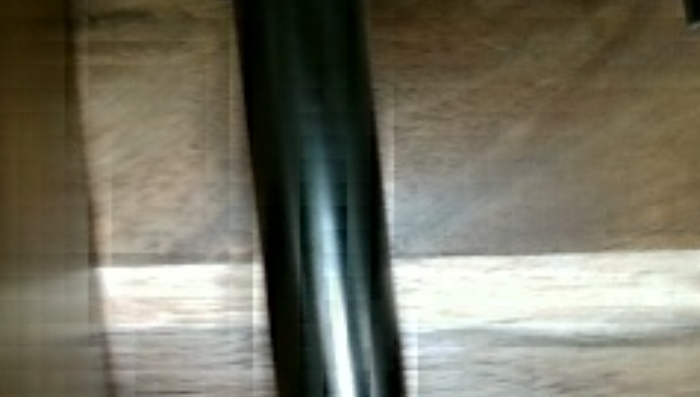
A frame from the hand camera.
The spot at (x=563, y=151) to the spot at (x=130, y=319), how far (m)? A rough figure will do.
0.11 m.
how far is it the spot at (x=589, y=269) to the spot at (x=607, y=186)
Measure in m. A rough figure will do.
0.02 m.
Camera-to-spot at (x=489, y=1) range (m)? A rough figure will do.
0.21 m.
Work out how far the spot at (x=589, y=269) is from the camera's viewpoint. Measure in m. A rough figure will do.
0.21 m.
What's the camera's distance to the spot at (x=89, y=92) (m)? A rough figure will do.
0.20 m.
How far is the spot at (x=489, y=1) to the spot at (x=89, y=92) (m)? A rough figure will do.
0.09 m.
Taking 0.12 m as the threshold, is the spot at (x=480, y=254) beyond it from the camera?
Yes.
